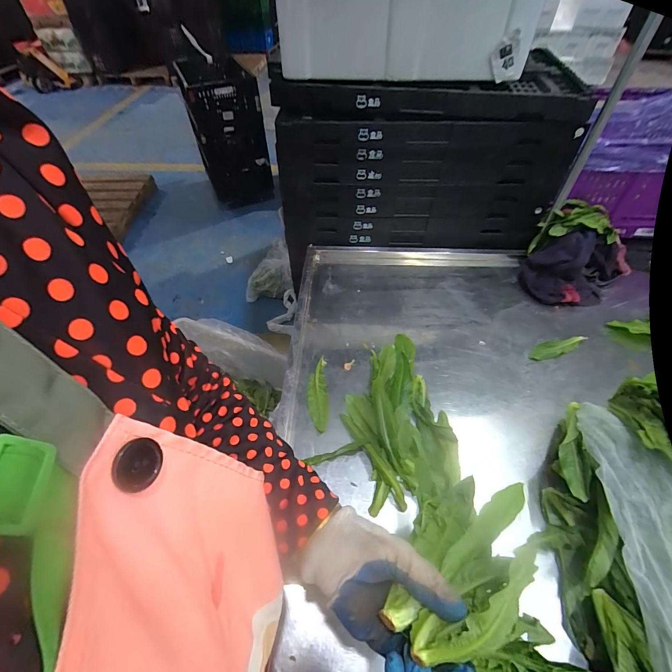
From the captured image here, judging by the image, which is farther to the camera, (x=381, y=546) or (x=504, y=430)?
(x=504, y=430)

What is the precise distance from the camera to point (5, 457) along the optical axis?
0.116 meters

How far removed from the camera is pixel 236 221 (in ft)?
8.276

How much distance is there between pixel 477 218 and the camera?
0.812 m

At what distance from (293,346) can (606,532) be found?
0.508 metres

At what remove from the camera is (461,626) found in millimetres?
259

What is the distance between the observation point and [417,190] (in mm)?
755

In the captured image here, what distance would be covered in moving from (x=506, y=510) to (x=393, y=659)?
6.68 inches

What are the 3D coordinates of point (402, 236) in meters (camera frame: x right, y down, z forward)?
(0.163, -0.244, 0.853)

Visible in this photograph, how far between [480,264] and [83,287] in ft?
2.818

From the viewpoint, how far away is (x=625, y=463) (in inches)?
16.00

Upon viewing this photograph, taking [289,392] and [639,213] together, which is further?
[639,213]

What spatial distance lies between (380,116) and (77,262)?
682mm

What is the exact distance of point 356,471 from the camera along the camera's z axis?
522 mm

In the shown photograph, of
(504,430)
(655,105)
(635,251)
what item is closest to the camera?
(504,430)

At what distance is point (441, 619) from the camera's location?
26.7cm

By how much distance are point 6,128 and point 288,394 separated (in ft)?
1.564

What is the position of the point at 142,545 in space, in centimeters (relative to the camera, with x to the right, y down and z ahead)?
(-8.7, 9.4, 15.3)

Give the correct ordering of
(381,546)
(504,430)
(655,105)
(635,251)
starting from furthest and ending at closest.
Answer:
(635,251)
(655,105)
(504,430)
(381,546)

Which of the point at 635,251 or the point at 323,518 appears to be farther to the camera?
the point at 635,251

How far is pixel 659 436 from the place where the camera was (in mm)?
402

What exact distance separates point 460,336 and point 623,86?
500mm

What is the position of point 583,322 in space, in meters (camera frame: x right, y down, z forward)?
(0.514, -0.026, 0.717)
